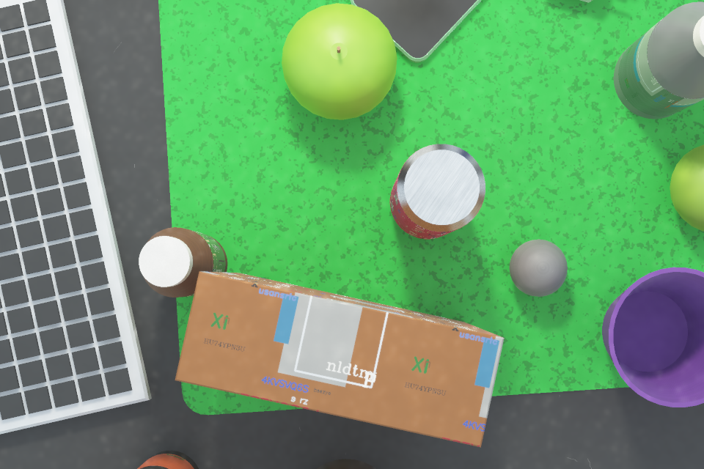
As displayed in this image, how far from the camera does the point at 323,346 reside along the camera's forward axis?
1.948 feet

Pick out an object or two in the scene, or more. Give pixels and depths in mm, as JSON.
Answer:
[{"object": "can", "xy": [437, 191], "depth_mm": 675}, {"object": "ball", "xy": [538, 267], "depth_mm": 768}]

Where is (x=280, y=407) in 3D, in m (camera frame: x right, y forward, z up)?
(-0.051, 0.804, -0.123)

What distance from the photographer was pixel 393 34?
805 millimetres

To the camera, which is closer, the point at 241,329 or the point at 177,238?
the point at 241,329

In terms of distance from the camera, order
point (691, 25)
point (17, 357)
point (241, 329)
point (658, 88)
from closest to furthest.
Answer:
1. point (241, 329)
2. point (691, 25)
3. point (658, 88)
4. point (17, 357)

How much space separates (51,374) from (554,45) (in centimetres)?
42.4

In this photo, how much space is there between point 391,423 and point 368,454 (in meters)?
0.22

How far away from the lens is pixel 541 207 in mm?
809

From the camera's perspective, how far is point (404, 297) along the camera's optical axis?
0.81 meters

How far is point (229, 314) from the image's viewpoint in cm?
59.4

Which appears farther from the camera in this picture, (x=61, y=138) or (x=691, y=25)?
(x=61, y=138)

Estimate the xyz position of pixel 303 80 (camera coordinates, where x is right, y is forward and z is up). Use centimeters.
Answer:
(-3.2, 75.0, 10.2)

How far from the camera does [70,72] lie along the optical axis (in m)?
0.80

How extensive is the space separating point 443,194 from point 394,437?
8.38 inches

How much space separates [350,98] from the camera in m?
0.75

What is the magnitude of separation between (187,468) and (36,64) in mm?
301

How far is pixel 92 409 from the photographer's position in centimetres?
79.1
